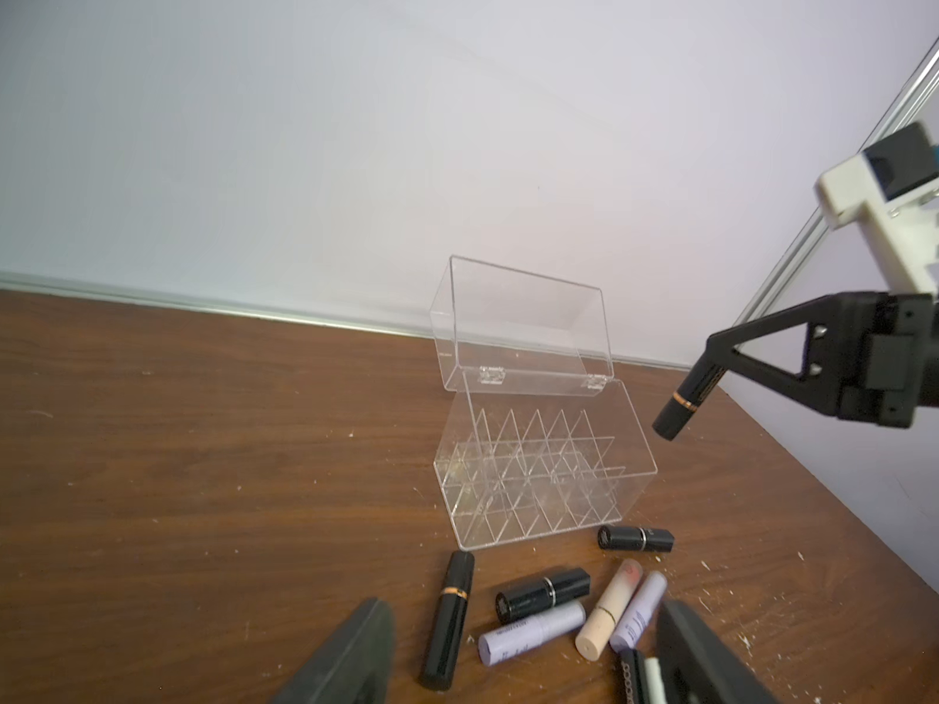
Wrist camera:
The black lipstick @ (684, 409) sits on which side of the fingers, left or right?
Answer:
For the black lipstick @ (684, 409), it's right.
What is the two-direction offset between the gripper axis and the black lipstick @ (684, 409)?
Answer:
It's 4.8 in right and 2.4 in down.
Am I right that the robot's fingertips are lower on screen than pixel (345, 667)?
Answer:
No.
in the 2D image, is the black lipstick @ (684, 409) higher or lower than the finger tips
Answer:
In the 2D image, the black lipstick @ (684, 409) appears higher than the finger tips.
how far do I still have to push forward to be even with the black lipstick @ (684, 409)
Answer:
That'd be 7.4 in.
